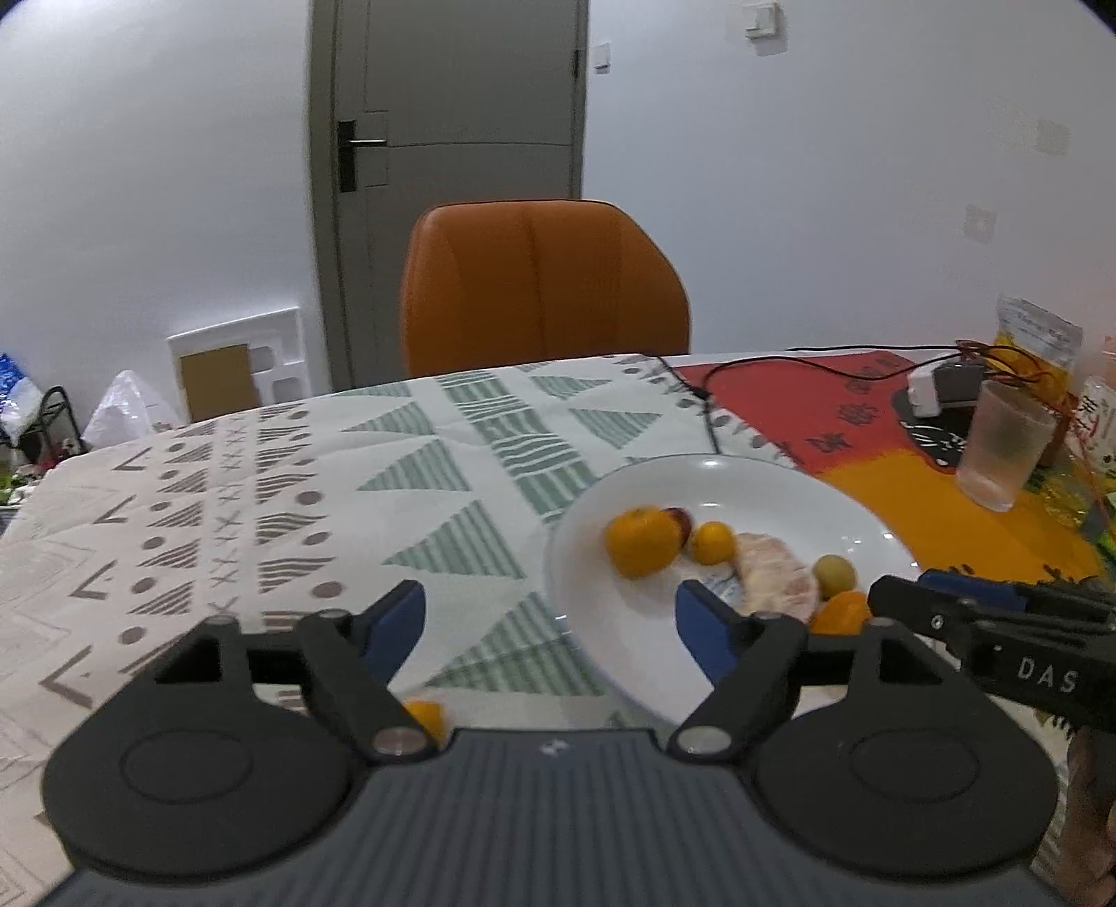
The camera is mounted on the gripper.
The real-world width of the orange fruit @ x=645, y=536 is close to 1.6 inches.
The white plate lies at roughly 9.7 inches from the camera.
